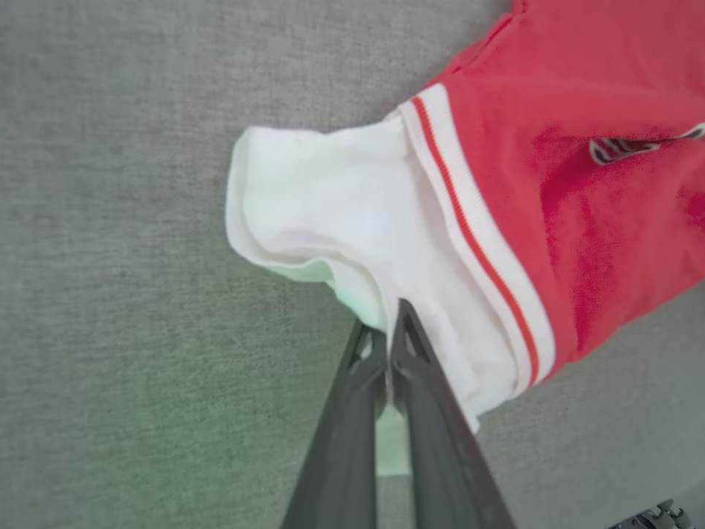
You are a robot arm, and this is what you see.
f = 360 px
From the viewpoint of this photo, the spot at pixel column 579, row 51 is 5.1 inches away.
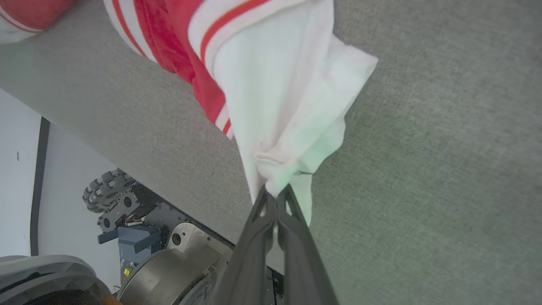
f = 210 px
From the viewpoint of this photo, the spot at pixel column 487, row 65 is 3.8 inches away.
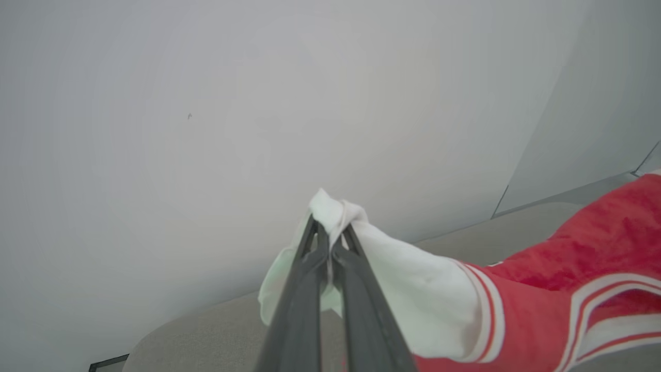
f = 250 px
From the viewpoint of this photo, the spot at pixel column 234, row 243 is 21.2 inches away.
